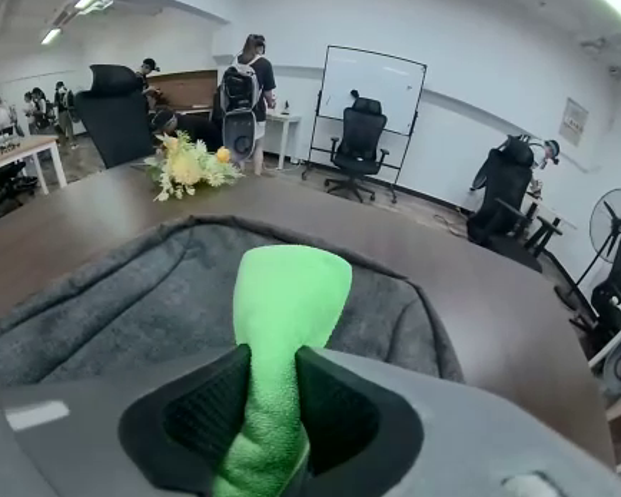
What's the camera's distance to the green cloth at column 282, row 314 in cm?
10.2 centimeters.

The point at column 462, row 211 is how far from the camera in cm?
290.9 centimeters.

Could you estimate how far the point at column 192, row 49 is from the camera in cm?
249.4 centimeters.

